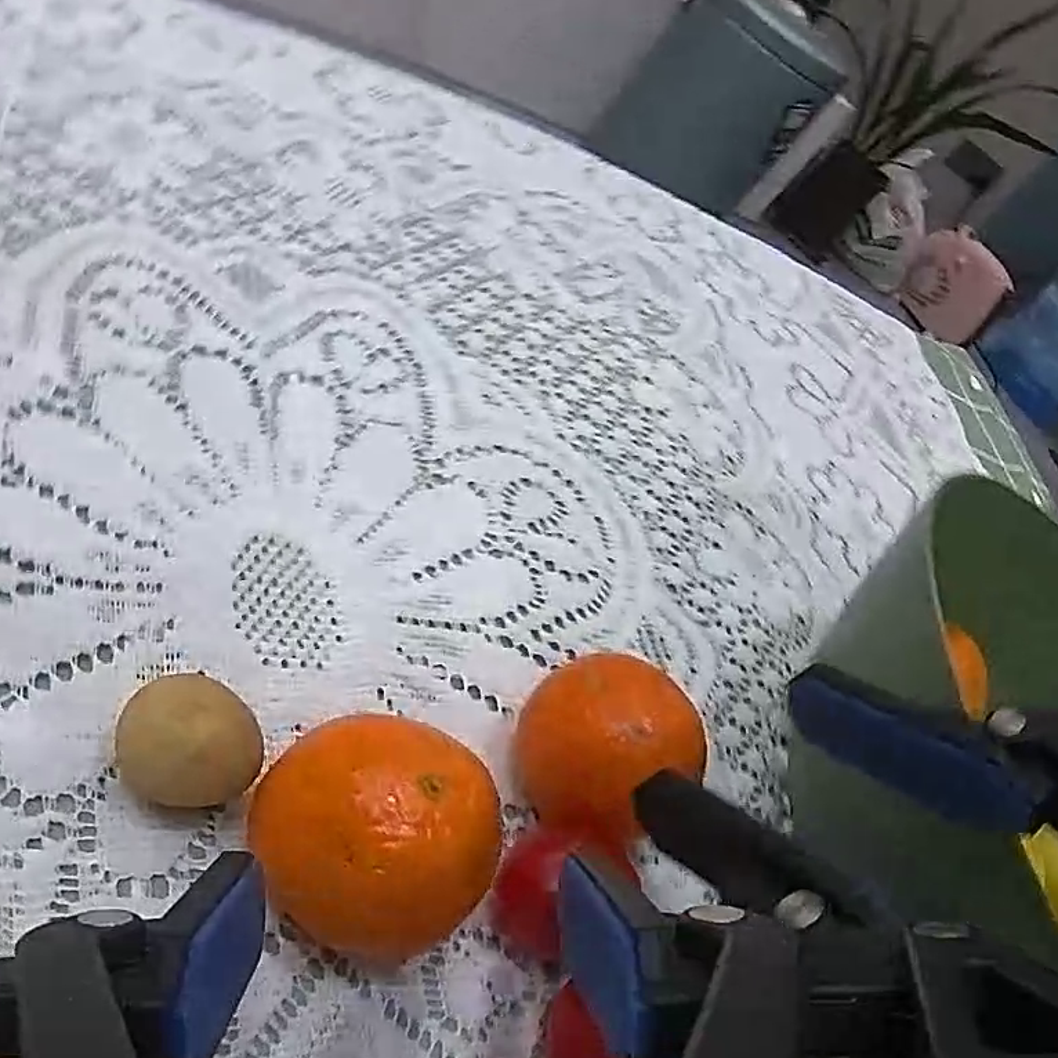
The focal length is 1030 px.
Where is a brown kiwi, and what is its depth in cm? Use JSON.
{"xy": [188, 741], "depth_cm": 17.9}
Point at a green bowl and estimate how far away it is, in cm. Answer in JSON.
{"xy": [892, 660], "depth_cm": 22.6}
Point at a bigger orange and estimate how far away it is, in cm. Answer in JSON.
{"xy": [374, 833], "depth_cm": 17.2}
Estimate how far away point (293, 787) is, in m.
0.178
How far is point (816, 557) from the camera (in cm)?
36.5
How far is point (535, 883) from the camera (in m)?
0.203
